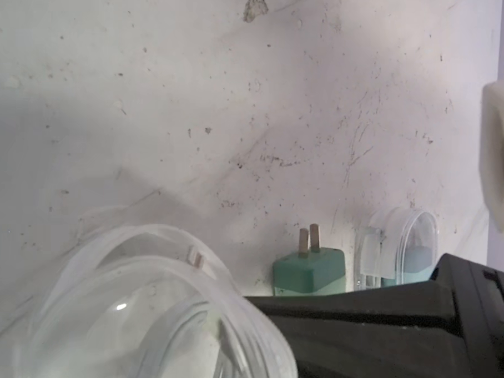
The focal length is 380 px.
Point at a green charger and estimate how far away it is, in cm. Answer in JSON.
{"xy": [309, 273], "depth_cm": 20.1}
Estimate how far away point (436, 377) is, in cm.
10.7
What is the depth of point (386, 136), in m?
0.32
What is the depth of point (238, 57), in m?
0.19
